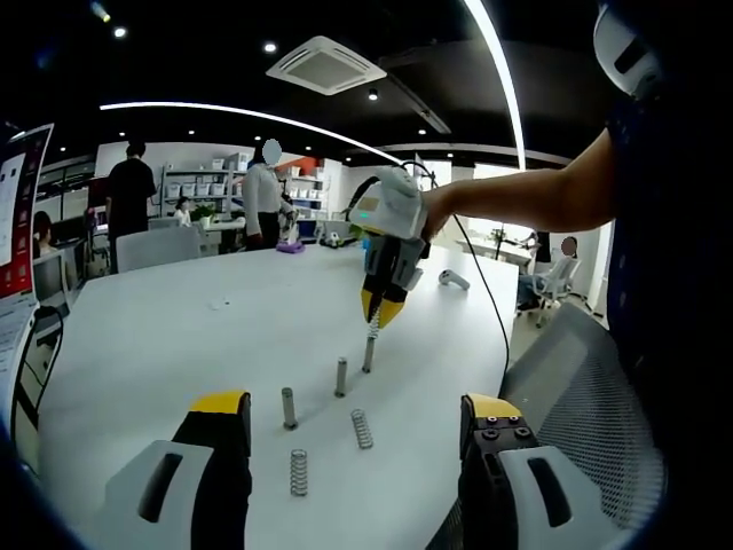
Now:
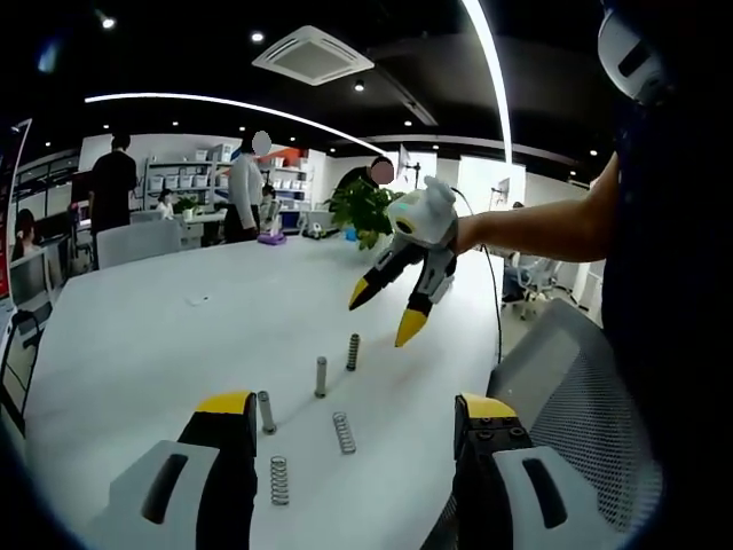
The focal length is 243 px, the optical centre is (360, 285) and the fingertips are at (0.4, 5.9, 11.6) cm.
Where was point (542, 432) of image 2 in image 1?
[549, 433]
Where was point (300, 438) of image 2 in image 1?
[320, 433]
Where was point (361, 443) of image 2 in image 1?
[378, 439]
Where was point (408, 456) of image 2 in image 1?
[422, 452]
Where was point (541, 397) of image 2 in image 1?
[550, 399]
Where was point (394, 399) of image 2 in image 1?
[410, 398]
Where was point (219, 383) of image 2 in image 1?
[235, 383]
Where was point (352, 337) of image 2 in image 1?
[368, 340]
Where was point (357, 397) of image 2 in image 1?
[375, 396]
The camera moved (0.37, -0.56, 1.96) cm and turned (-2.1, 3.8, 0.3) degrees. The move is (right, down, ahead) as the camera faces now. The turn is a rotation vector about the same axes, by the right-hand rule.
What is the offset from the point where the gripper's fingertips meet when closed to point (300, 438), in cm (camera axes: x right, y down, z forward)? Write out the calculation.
Same point in image 1: (320, 433)
Lens distortion: too large to triangulate
Estimated depth ≈ 22.0 cm
Right of the camera ≈ -6.5 cm
Down from the camera ≈ 16.6 cm
Offset = (right, down, depth) - fingertips = (-6.5, 16.6, 22.0) - (0.4, 5.9, 11.6) = (-6.9, 10.7, 10.4) cm
Between the fingers? no
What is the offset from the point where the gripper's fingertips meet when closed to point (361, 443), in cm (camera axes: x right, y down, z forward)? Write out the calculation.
Same point in image 1: (378, 439)
Lens distortion: too large to triangulate
Estimated depth ≈ 22.4 cm
Right of the camera ≈ 0.1 cm
Down from the camera ≈ 17.3 cm
Offset = (right, down, depth) - fingertips = (0.1, 17.3, 22.4) - (0.4, 5.9, 11.6) = (-0.3, 11.4, 10.8) cm
Between the fingers? no
